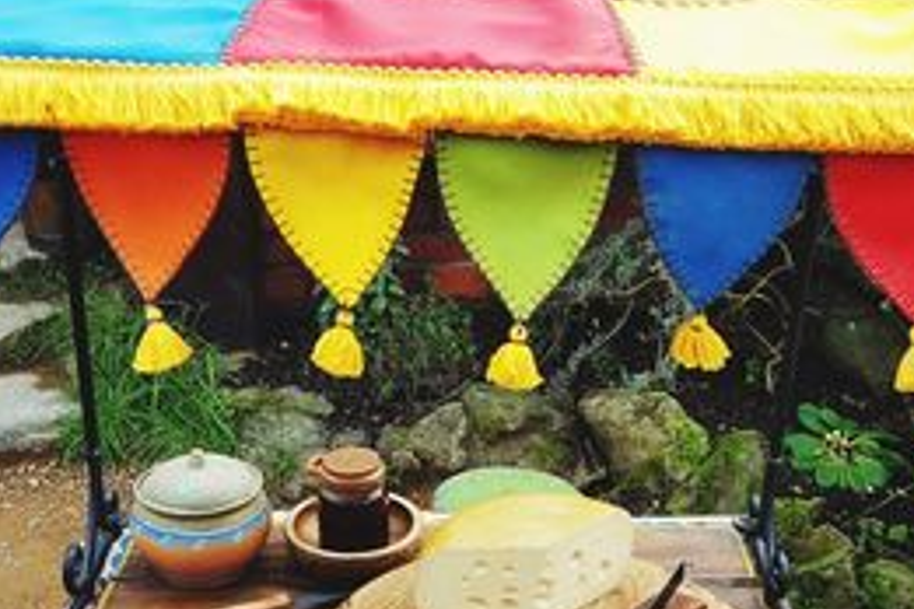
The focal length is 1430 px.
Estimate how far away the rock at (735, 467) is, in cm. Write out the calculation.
Edge pixels: (747, 430), (722, 514)
Physical span ≈ 21.6 cm
Span in the image = √((747 - 722)² + (514 - 430)²) = 88 px
Depth = focal length · physical span / span in the image = 1430 · 21.6 / 88 = 351.0 cm
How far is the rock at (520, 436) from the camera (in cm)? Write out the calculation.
Edge pixels: (464, 448), (578, 448)
Physical span ≈ 30.4 cm
Span in the image = 578 - 464 = 114 px
Depth = focal length · physical span / span in the image = 1430 · 30.4 / 114 = 381.3 cm
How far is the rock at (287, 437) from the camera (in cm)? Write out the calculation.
Edge pixels: (280, 386), (280, 503)
Physical span ≈ 31.7 cm
Span in the image = 503 - 386 = 117 px
Depth = focal length · physical span / span in the image = 1430 · 31.7 / 117 = 387.4 cm
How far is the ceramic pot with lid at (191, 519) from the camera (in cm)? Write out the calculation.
Edge pixels: (129, 520), (271, 520)
Physical span ≈ 21.1 cm
Span in the image = 271 - 129 = 142 px
Depth = focal length · physical span / span in the image = 1430 · 21.1 / 142 = 212.5 cm
